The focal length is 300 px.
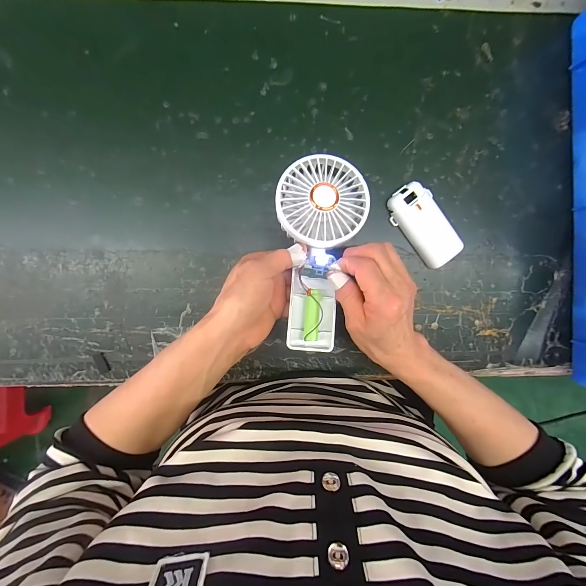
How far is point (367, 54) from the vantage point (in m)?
0.310

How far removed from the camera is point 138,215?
1.025ft

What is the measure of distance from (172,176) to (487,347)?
40.1cm

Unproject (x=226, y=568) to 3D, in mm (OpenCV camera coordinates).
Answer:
(-35, 144, 155)

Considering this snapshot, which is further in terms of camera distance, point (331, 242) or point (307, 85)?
point (307, 85)

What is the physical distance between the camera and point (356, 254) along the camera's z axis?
261mm

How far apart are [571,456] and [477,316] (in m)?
0.146

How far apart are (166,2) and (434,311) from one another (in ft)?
1.398

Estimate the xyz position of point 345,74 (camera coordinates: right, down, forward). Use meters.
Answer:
(0.055, -0.229, 0.312)

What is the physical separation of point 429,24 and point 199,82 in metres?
0.250

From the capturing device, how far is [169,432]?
28.0cm

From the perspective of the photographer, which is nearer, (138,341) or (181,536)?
(181,536)

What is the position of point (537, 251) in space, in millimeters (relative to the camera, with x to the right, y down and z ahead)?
(280, -47, 340)

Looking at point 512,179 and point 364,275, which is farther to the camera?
point 512,179

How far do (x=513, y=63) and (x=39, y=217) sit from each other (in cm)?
53.3

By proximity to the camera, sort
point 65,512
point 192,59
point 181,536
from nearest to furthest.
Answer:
point 181,536
point 65,512
point 192,59

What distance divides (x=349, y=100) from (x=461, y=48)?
13.4cm

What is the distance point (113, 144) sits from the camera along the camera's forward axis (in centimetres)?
30.9

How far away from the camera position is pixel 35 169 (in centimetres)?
30.4

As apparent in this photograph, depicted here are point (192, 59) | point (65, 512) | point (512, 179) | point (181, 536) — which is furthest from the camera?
point (512, 179)

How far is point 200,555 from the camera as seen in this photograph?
0.527ft

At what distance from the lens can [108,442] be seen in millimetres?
257

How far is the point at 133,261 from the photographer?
12.46 inches
